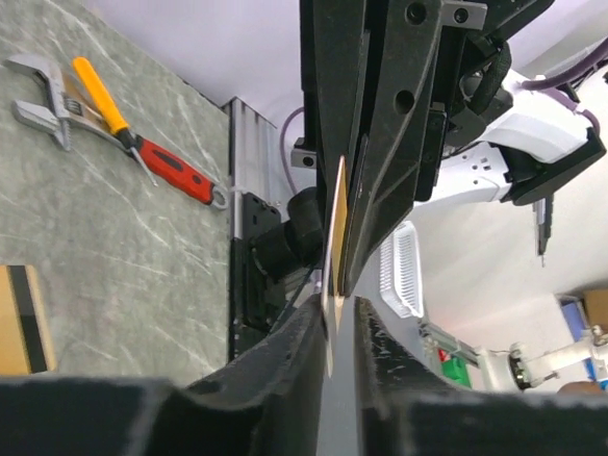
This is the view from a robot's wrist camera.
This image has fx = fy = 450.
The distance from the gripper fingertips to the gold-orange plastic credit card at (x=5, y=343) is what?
About 30.0cm

